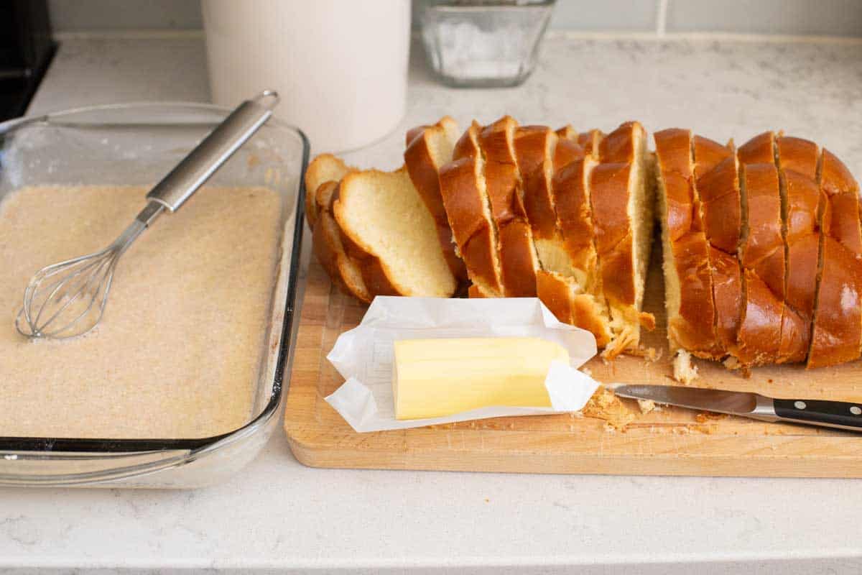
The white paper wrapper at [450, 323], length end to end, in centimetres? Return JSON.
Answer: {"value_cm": 18.0}
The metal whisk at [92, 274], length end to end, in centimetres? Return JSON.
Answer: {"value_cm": 25.2}
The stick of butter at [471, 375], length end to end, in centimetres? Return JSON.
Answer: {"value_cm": 11.3}
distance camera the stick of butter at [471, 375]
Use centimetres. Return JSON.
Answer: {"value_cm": 86.2}
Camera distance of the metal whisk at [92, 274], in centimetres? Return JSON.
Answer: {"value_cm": 98.1}
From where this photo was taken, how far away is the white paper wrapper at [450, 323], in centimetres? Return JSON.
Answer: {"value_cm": 92.4}
